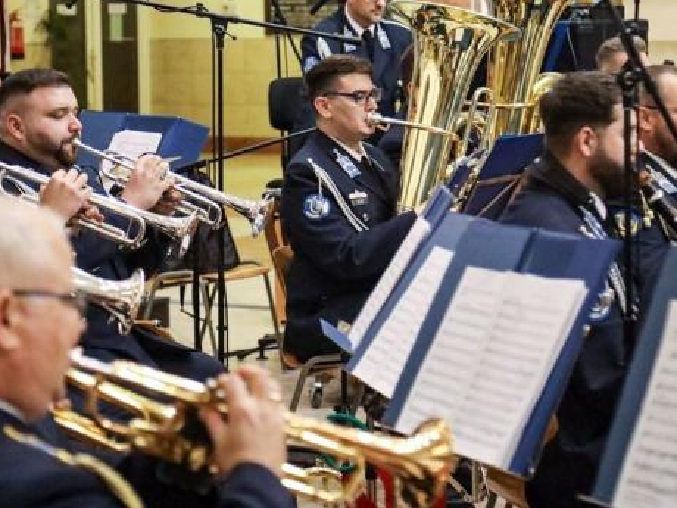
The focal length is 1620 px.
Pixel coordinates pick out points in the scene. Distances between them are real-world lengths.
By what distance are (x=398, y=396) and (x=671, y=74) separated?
107 inches

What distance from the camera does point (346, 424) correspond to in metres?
3.76

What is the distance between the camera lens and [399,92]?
292 inches

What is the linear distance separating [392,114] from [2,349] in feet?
17.4

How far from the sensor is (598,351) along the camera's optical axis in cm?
383

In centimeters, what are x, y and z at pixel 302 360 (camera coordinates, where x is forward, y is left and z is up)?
(538, 12, -35)

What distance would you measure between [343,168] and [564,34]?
7.52ft

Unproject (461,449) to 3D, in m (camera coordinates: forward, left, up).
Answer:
(2.80, -0.21, -0.34)

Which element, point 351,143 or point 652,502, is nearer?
point 652,502

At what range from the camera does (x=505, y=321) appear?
9.54 feet

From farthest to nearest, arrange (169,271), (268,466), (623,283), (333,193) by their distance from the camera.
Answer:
(169,271) > (333,193) > (623,283) > (268,466)

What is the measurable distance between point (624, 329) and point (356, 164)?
1.96 metres

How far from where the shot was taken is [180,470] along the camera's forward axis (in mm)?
2398

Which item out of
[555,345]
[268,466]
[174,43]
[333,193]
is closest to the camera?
[268,466]

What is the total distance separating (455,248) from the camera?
3226 millimetres

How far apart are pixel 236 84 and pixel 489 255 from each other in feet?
44.6

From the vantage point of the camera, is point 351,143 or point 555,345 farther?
point 351,143

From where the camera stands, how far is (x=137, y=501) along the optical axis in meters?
2.14

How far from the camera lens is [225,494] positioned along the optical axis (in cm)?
222

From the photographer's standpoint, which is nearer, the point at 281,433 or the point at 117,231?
the point at 281,433

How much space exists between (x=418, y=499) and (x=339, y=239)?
2949mm

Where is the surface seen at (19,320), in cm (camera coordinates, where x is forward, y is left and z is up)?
(212, 42, -9)

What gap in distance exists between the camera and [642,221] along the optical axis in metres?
4.51
